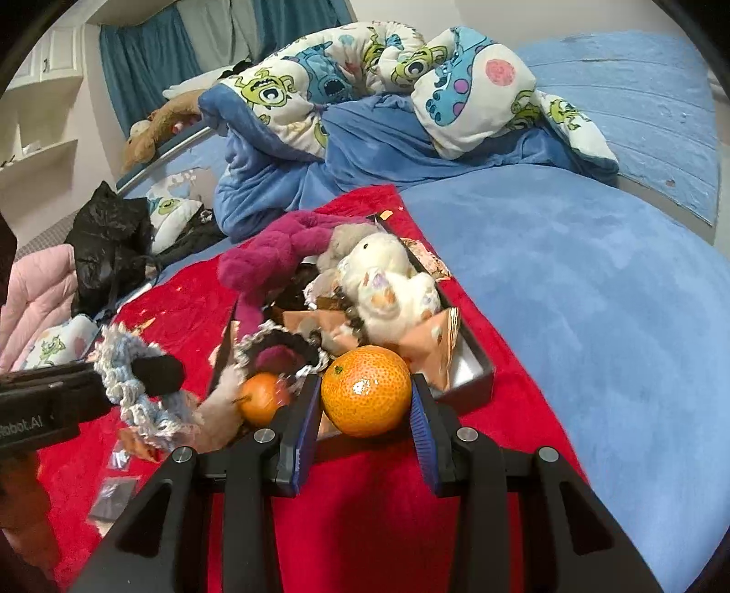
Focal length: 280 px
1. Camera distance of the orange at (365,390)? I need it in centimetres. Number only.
10.0
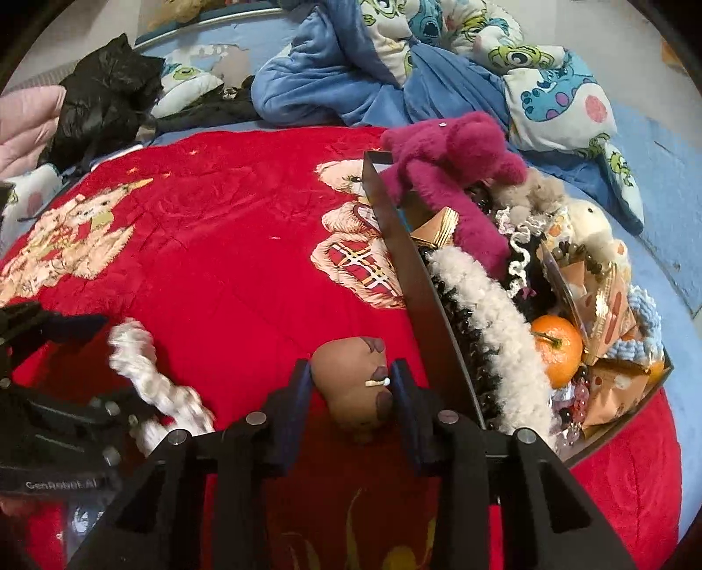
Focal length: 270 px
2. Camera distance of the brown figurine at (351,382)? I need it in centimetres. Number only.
10.4
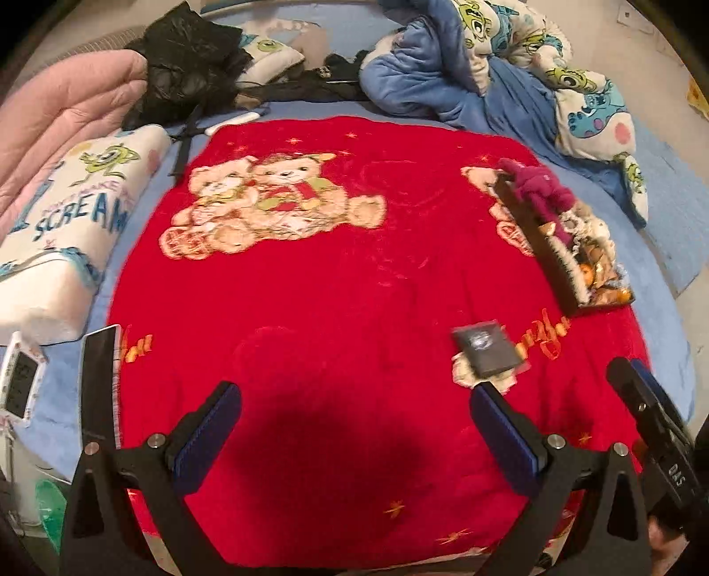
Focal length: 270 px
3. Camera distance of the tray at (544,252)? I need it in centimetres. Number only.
35.4
